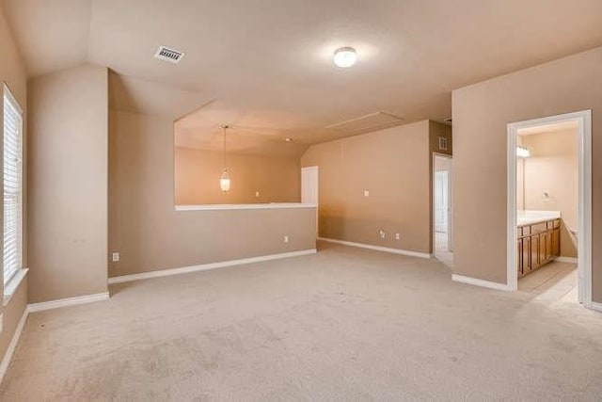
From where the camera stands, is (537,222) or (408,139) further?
(408,139)

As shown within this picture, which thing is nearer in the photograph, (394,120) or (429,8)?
(429,8)

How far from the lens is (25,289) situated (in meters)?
3.05

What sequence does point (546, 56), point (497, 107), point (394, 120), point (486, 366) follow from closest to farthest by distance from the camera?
point (486, 366), point (546, 56), point (497, 107), point (394, 120)

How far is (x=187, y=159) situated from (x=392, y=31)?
19.0ft

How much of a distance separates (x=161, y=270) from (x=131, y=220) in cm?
87

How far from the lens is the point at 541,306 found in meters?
3.27

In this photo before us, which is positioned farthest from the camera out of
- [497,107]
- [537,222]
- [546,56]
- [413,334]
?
[537,222]

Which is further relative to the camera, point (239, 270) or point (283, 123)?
point (283, 123)

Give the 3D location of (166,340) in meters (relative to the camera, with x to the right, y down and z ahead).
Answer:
(-1.11, 1.15, 2.54)

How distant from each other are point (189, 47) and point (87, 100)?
139cm

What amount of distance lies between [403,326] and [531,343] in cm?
97

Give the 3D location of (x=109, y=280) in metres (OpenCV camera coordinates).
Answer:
(-2.68, 1.11, 4.30)

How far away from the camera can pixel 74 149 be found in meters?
3.34

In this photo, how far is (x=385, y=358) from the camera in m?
2.25

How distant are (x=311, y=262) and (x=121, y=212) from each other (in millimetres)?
3128

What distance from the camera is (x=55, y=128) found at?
128 inches

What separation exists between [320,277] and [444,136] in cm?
391

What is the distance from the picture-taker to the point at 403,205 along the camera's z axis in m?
6.26

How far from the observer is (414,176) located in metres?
6.06

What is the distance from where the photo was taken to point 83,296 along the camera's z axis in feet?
11.2

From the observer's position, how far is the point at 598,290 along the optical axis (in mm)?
3105

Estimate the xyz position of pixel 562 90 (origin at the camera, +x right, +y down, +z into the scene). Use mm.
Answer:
(2815, -1187, 3311)
